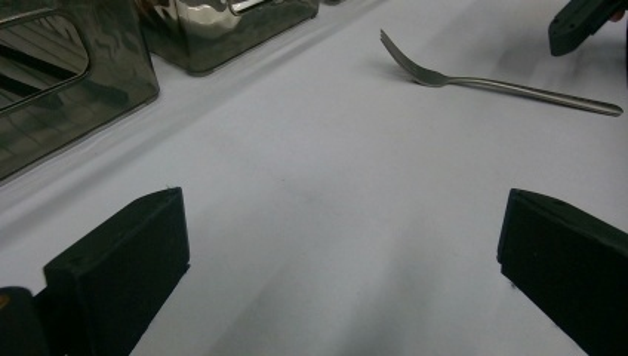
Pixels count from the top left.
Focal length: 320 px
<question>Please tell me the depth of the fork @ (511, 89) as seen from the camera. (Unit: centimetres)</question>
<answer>24.1 cm</answer>
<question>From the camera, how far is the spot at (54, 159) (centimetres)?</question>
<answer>16.0 cm</answer>
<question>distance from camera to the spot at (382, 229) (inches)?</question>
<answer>6.0 in</answer>
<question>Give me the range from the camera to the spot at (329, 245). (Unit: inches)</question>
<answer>5.7 in</answer>
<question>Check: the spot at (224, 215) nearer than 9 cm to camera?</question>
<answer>no</answer>
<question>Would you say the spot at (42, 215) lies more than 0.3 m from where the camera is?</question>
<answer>no</answer>
